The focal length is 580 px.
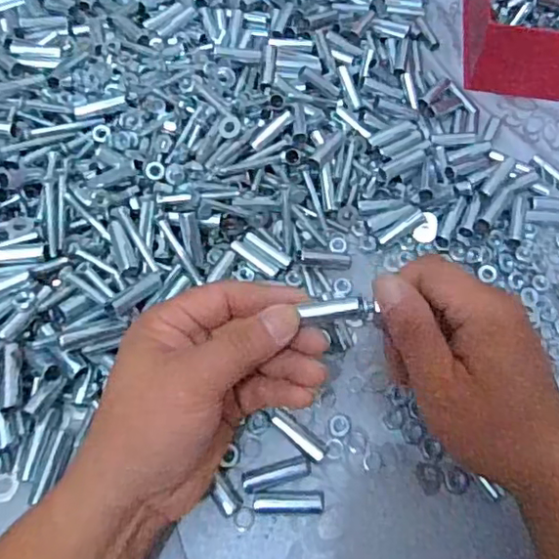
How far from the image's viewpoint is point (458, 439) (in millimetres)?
287

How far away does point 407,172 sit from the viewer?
0.439m

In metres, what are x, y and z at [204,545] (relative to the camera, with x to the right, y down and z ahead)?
(-0.039, 0.141, 0.355)

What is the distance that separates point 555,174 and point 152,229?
317mm

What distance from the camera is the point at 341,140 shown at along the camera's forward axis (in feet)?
1.426

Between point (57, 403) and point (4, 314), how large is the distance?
0.063 meters

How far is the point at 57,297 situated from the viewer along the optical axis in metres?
0.390

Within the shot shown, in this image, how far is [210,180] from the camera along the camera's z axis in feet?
1.322

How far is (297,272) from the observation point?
0.417 meters

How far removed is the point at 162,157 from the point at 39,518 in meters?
0.228

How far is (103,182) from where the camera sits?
41.6 cm

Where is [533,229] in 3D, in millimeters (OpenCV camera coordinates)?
(196, -40, 429)

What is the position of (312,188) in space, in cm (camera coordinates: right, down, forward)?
(2.5, -7.1, 42.6)

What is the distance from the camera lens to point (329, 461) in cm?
37.0

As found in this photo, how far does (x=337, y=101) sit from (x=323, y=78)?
2.2cm

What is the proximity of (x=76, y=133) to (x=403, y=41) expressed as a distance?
0.956ft

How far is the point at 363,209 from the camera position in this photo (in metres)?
0.430
